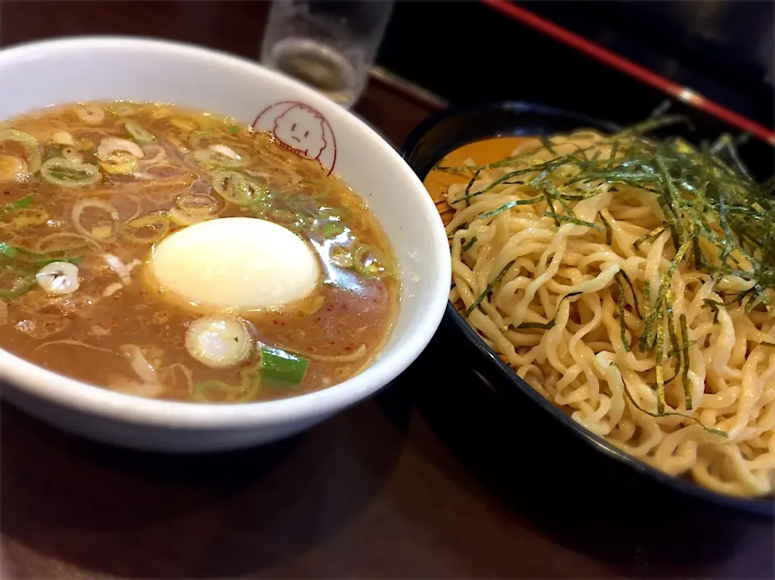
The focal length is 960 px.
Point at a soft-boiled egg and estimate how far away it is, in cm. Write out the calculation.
Pixel: (233, 266)
Edges: (146, 266), (319, 266)
Span in pixels = 319 − 146 = 173 px
Actual span ≈ 5.1 cm
Depth = focal length × actual span ÷ span in pixels = 960 × 5.1 ÷ 173 = 28.3 cm
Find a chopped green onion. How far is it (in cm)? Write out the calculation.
Pixel: (228, 390)
Edges: (191, 397), (260, 382)
Span in pixels = √((260 − 191)² + (397 − 382)²) = 71 px
Actual span ≈ 1.9 cm
Depth = focal length × actual span ÷ span in pixels = 960 × 1.9 ÷ 71 = 25.7 cm
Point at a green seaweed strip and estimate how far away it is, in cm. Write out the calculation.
Pixel: (667, 412)
Edges: (610, 363), (727, 438)
Span in pixels = √((727 − 610)² + (438 − 363)²) = 139 px
Actual span ≈ 4.3 cm
Depth = focal length × actual span ÷ span in pixels = 960 × 4.3 ÷ 139 = 29.7 cm
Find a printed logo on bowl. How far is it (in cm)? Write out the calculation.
Pixel: (300, 131)
Edges: (264, 109), (336, 154)
Span in pixels = √((336 − 264)² + (154 − 109)²) = 85 px
Actual span ≈ 2.9 cm
Depth = focal length × actual span ÷ span in pixels = 960 × 2.9 ÷ 85 = 32.8 cm
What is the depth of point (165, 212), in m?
0.298
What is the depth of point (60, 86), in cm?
30.5
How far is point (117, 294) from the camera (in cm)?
26.9
